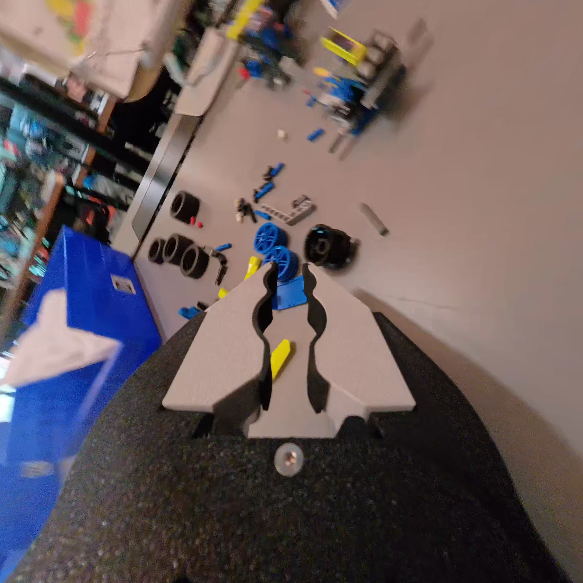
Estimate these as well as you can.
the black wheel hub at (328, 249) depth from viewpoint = 16.9 centimeters
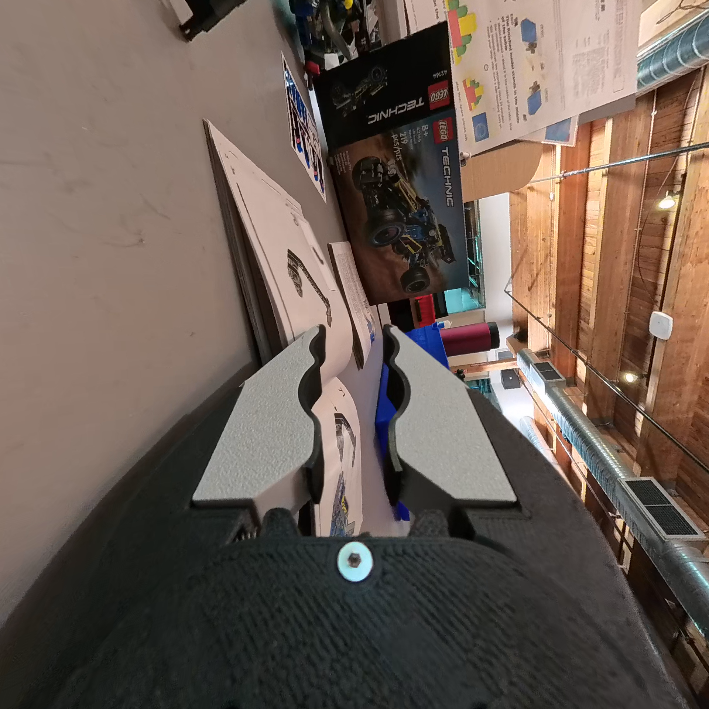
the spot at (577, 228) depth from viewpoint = 475.0 centimeters
